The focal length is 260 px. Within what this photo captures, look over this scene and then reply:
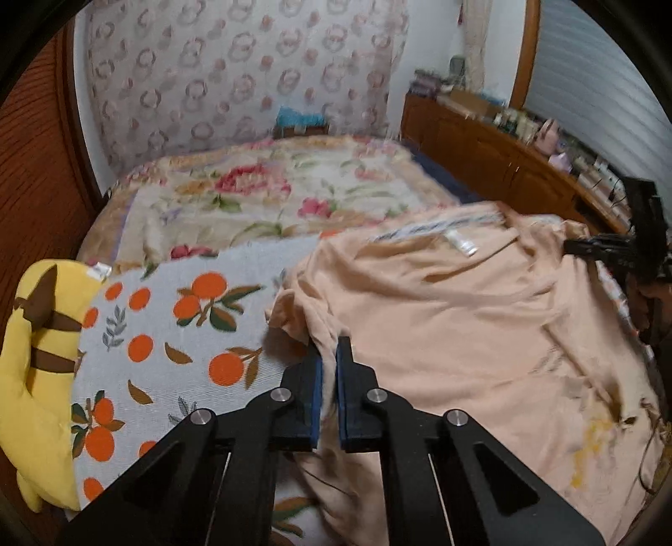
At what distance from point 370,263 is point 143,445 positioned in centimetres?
18.5

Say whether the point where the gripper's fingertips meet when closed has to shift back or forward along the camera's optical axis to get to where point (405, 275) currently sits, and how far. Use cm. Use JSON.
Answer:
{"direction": "forward", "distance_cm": 4.3}

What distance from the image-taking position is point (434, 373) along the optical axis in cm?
13.3

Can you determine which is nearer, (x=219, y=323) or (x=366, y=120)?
(x=219, y=323)

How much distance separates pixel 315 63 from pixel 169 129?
104.7 cm

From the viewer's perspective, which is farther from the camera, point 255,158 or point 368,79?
point 368,79

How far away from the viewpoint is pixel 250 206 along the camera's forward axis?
65.5cm

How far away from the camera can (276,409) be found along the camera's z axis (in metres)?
0.069

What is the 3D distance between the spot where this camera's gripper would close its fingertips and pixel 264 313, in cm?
4.9

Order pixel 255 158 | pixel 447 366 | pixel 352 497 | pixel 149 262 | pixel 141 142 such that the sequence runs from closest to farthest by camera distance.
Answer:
pixel 352 497 → pixel 447 366 → pixel 149 262 → pixel 255 158 → pixel 141 142

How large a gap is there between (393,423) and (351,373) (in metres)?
0.028

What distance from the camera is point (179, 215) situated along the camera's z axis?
2.007ft

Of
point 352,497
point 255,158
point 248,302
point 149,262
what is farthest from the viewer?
point 255,158

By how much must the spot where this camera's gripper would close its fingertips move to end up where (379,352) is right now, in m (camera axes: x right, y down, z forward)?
(0.028, 0.004, 0.009)

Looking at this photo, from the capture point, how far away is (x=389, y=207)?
713 mm

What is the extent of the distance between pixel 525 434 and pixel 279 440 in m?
0.141

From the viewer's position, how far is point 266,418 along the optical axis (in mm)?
65

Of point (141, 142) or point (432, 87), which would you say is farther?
point (432, 87)

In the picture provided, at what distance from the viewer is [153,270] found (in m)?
0.171

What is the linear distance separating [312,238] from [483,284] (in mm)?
143

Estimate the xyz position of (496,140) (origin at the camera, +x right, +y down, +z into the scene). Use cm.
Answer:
(95.0, -81.1, 108.5)

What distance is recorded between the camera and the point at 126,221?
1.865ft

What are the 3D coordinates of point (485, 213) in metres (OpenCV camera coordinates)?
(0.177, -0.079, 0.249)

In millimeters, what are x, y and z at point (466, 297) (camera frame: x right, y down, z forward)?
(100, 11, 171)

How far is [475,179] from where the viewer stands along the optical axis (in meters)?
1.329

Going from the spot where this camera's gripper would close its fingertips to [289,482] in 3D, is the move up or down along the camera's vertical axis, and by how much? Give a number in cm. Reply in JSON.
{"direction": "down", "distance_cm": 6.1}

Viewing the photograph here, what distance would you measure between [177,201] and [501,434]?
854 millimetres
